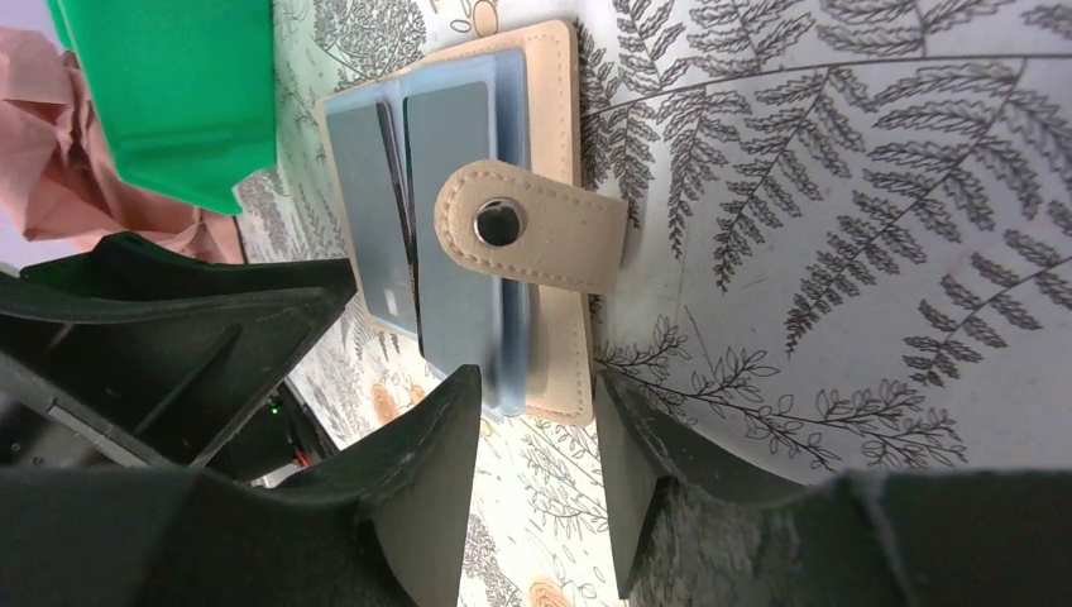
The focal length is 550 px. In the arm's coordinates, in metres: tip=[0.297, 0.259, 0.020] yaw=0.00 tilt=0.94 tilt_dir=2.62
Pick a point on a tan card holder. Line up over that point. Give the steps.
Tan card holder: at (564, 256)
Going straight down, the gripper lands at: (550, 371)
Gap right in the picture ≈ 0.016 m
Gap up in the picture ≈ 0.041 m
Picture right, in the arm's axes = (cos(yaw), sin(yaw)) = (cos(0.00), sin(0.00)) = (1.000, 0.000)
Picture up, in the arm's axes = (-sin(yaw), cos(yaw)) = (0.000, 1.000)
Move = gap right · picture right + gap up · picture up = 0.016 · (1.000, 0.000) + 0.041 · (0.000, 1.000) = (0.016, 0.041) m
Goal = tip + move = (0.297, 0.259) + (0.016, 0.041) = (0.313, 0.300) m
Distance to move = √(0.016² + 0.041²) = 0.044 m
Lined up to begin with (within 0.02 m)? 0.044 ≥ 0.02, so no
